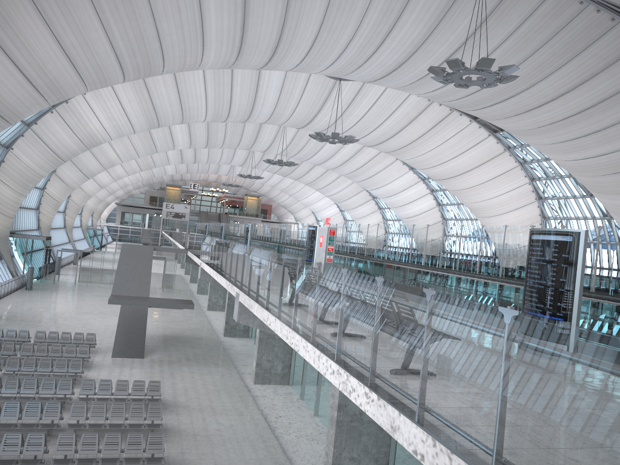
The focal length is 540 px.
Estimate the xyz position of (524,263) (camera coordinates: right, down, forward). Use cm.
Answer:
(498, 73, 1250)

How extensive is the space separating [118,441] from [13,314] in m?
22.5

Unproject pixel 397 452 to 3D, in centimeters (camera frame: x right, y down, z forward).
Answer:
(220, 553, 1350)

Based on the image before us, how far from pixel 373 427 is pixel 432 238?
19.9 feet

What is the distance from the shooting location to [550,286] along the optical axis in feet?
25.4

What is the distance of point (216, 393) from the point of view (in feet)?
68.1

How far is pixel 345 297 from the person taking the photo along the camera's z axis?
19.6ft

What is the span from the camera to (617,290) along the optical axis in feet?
32.6

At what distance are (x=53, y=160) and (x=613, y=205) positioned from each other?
143 ft

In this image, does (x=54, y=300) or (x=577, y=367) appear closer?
(x=577, y=367)

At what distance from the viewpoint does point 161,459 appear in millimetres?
13571

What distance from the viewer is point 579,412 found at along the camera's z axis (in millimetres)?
2689

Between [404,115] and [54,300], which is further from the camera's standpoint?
[404,115]

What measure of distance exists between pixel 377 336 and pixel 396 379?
54 cm

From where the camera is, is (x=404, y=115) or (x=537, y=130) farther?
(x=404, y=115)

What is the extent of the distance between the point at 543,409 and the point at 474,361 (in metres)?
0.68

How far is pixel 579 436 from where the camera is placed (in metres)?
2.67

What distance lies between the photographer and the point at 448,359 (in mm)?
3863

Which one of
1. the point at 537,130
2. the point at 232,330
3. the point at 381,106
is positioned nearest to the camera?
the point at 232,330

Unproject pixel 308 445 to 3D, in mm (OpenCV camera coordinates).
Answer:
(-47, 6666, 16771)

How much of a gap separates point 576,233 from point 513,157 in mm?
44439

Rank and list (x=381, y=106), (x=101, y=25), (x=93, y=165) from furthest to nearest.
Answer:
(x=93, y=165) > (x=381, y=106) > (x=101, y=25)

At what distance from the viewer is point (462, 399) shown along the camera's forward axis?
3647 millimetres
